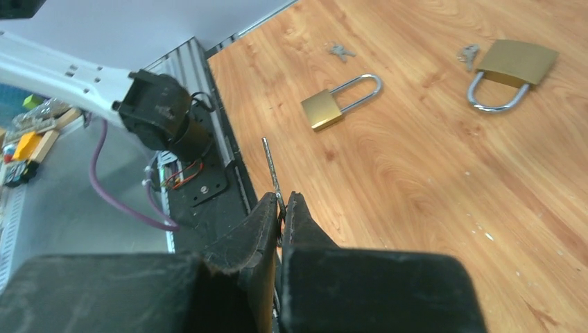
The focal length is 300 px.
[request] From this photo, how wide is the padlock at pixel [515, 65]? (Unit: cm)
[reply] 6.2
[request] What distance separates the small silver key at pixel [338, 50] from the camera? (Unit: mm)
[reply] 478
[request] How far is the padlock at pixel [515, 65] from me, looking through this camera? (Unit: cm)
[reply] 34.4
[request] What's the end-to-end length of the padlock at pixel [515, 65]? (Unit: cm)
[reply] 10.0
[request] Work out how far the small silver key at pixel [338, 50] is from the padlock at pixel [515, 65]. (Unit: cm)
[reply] 24.0
